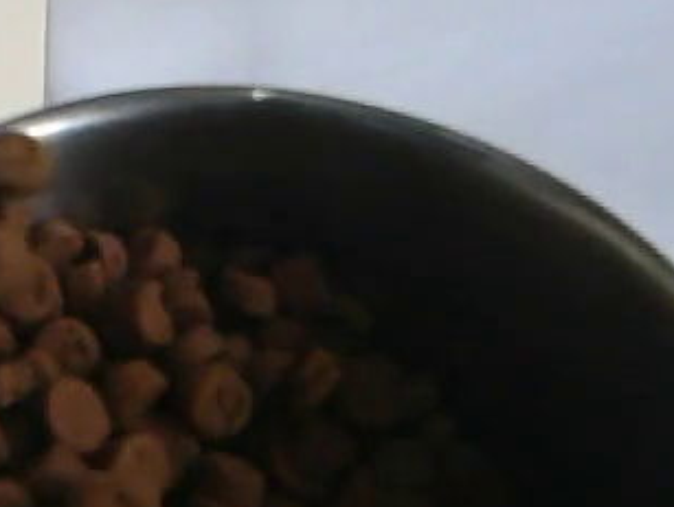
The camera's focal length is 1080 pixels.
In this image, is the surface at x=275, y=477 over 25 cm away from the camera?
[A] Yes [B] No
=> [B] No
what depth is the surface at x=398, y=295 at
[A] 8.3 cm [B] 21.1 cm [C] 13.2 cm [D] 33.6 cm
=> [C] 13.2 cm
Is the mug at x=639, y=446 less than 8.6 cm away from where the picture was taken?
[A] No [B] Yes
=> [A] No
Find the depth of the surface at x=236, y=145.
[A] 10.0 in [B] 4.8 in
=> [B] 4.8 in
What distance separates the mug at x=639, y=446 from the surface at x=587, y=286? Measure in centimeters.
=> 1.8 cm
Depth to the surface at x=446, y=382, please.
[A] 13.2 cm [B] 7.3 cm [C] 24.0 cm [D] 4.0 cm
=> [A] 13.2 cm
